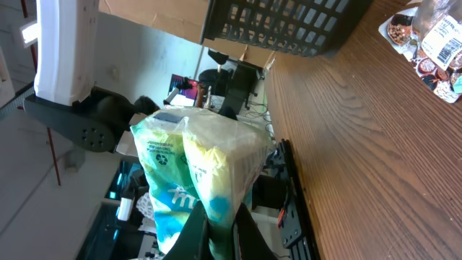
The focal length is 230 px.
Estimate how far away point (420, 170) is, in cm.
26.9
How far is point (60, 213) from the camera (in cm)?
369.4
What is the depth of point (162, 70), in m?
3.882
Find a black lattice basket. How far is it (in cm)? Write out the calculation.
Location: (304, 28)
Edges: (203, 28), (353, 28)
Size in pixels = 353 - 203 = 150 px
Actual size ≈ 30.0 cm
Depth = focal length × actual size / size in pixels = 230 × 30.0 / 150 = 46.0 cm
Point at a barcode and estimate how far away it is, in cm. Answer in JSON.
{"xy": [448, 51], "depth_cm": 24.8}
